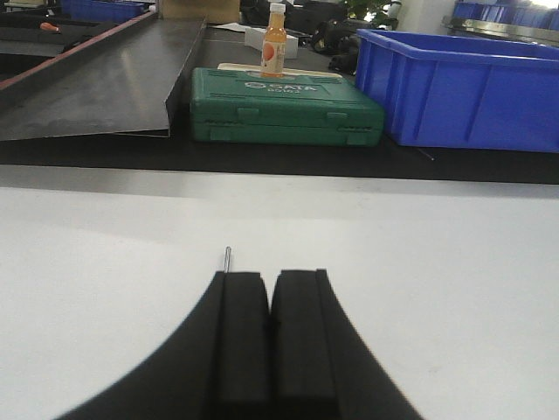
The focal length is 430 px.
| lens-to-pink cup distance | can't see any pink cup |
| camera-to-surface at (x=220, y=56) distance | 155.4 cm |
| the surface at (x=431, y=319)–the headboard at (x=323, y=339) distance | no headboard in this image |
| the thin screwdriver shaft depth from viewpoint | 49.9 cm |
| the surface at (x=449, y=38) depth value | 104.0 cm |
